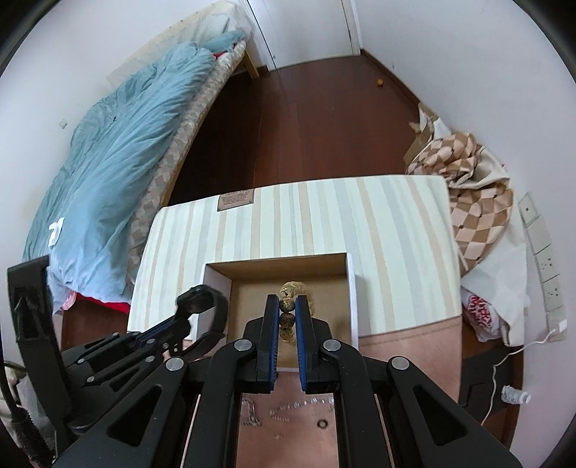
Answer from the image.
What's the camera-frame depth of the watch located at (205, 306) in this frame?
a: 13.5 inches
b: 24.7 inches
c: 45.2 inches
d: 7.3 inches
d
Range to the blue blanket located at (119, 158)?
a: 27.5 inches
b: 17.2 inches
b
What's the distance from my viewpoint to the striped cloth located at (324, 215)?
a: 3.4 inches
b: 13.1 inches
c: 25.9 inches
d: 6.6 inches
b
